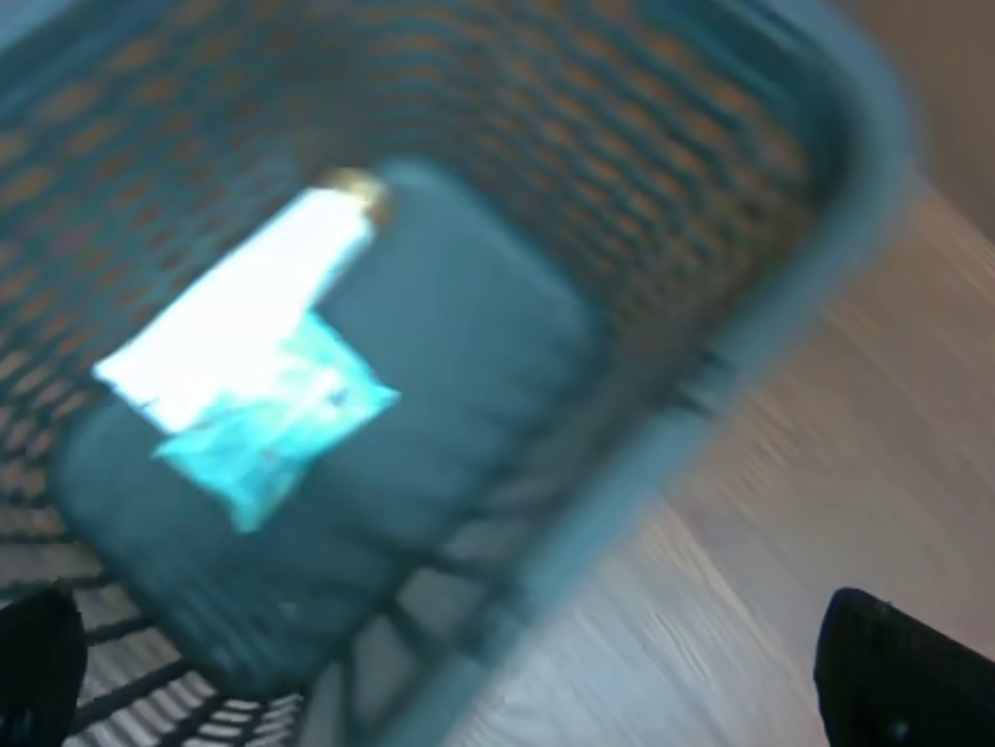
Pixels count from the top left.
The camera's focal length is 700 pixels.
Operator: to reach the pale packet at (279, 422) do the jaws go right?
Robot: nope
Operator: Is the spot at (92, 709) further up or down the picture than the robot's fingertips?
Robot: down
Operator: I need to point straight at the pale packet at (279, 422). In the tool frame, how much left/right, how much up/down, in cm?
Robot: left 10.7, down 15.7
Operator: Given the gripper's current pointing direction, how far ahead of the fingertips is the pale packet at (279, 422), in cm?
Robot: 33.6
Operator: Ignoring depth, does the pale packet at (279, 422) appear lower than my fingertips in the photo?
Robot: nope
